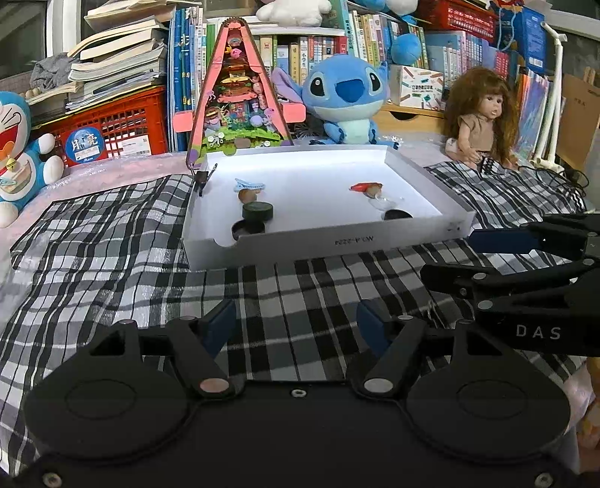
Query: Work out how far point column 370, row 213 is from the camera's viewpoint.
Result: Close to 31.7 centimeters.
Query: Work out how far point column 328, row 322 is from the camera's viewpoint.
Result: Close to 19.6 centimeters.
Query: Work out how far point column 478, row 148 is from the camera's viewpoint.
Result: Close to 50.5 centimeters.
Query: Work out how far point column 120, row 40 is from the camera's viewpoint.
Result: Close to 32.7 centimeters.
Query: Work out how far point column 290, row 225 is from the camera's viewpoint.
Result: Close to 29.4 centimeters.
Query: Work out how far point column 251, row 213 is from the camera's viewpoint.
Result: Close to 28.5 centimeters.
